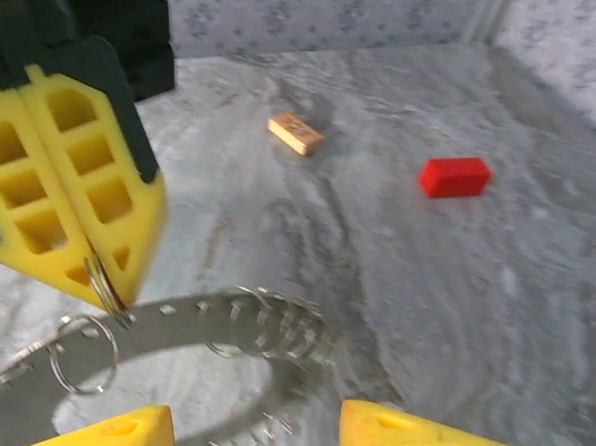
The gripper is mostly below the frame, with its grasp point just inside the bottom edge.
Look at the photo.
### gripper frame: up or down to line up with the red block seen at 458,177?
down

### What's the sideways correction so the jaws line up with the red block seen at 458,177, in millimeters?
206 mm to the right

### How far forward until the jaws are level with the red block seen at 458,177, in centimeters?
36.0 cm

